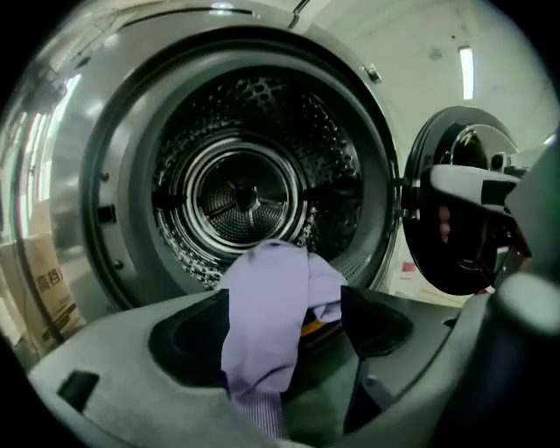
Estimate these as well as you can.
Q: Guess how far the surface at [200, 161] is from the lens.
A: That's 0.433 metres.
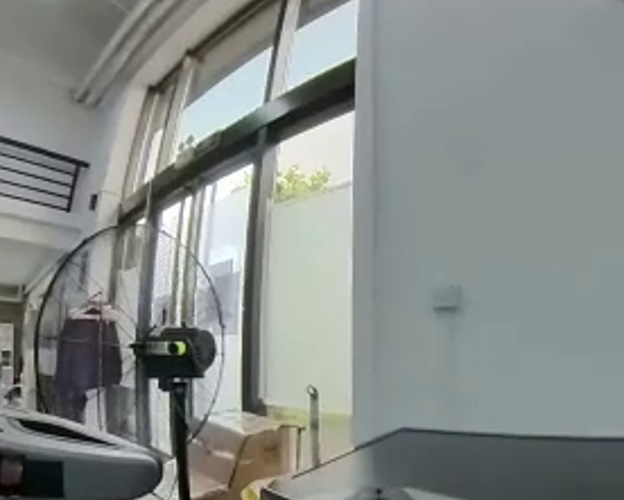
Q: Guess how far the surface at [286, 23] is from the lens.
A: That's 2.712 metres.
